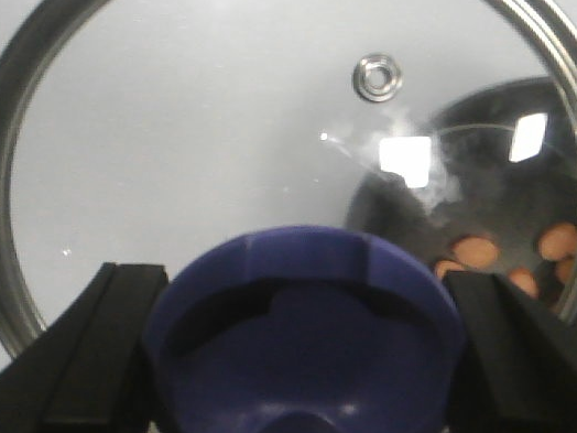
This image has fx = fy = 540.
[request] Where along the depth axis is the surface at (320, 354), counting from the camera? In centimeters, please.
[reply] 11.6 centimeters
[request] Quick one: depth of the surface at (126, 174)? In centimeters, please.
[reply] 31.0 centimeters
[request] How far is the surface at (252, 368) from me, looking through this camera? In centimeters, please.
[reply] 11.7 centimeters
[request] I need to know which is nearer the camera, the surface at (418, 76) or the surface at (346, 386).
[reply] The surface at (346, 386)
[request] Please report the distance between the lens and the surface at (259, 9). In centimeters, please.
[reply] 30.3 centimeters
[request] how far is it the surface at (346, 386) to the surface at (126, 174)
In centimeters, please.
[reply] 22.6 centimeters
[request] Find the depth of the surface at (418, 380). In centimeters, please.
[reply] 11.6 centimeters
